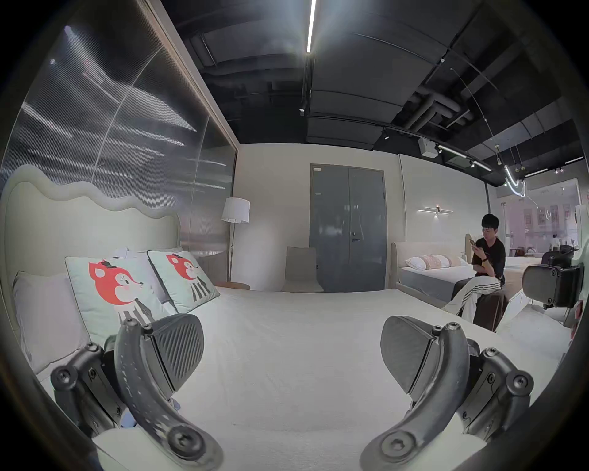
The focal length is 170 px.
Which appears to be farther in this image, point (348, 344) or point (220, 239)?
point (220, 239)

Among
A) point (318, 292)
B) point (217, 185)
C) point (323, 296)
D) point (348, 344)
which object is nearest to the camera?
point (348, 344)

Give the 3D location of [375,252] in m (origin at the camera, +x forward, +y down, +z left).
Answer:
(2.954, 0.321, -1.474)

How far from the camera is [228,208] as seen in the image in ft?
7.063

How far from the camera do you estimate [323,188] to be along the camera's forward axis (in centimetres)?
298.4

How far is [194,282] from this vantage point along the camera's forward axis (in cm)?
92.8

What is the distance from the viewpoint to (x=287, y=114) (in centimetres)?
304.3

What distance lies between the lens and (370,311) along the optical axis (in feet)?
2.942

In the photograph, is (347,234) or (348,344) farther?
(347,234)

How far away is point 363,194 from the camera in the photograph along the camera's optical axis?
2.995m

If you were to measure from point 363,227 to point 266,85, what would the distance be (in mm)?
3239

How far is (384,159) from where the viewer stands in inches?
119.93

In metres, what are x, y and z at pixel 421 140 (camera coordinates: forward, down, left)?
(2.934, -2.186, -2.929)

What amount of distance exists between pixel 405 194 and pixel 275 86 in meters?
3.356

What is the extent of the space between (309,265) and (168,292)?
1.633 metres

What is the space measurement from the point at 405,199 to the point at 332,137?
1848mm

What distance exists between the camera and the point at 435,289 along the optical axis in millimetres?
1692

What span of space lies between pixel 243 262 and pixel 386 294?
229.2cm

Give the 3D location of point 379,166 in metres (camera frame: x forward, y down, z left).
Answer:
(3.033, -1.362, -1.684)

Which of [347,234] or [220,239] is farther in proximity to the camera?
[347,234]

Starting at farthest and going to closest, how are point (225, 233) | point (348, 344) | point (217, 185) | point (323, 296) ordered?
point (225, 233) → point (217, 185) → point (323, 296) → point (348, 344)

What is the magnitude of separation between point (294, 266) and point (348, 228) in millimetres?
1353

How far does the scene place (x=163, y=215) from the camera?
1173 mm
